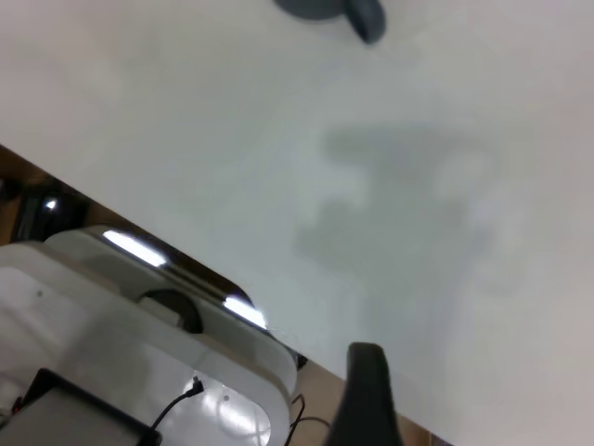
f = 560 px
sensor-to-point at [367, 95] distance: 0.492 m
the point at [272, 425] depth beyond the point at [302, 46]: 0.397 m
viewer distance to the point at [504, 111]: 0.486 m
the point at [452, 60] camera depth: 0.483 m
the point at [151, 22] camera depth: 0.496 m
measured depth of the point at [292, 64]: 0.493 m
